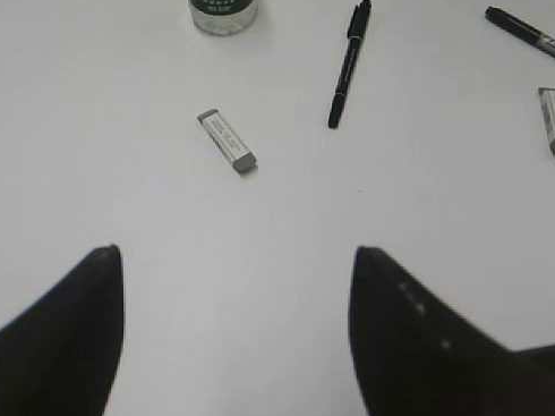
Operator: Would you say the pen located at (359, 22) is less than 56cm from the gripper's fingertips? Write 1 for yes and 0 for no.
Robot: 1
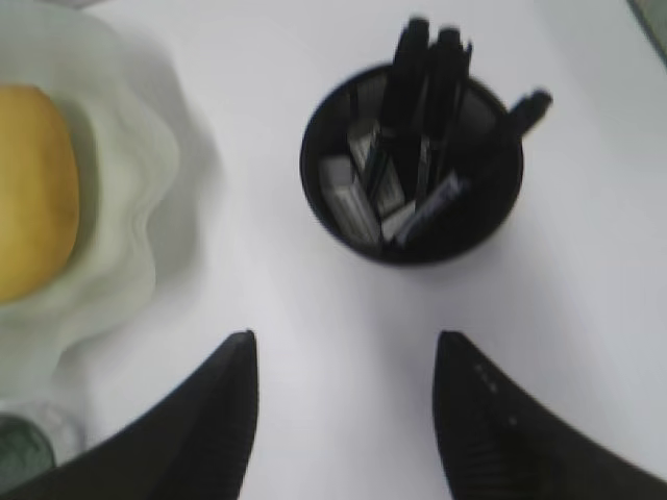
Operator: Would you say the yellow mango located at (38, 166) is less than 10cm from the gripper's fingertips? Write 1 for yes and 0 for no.
Robot: 0
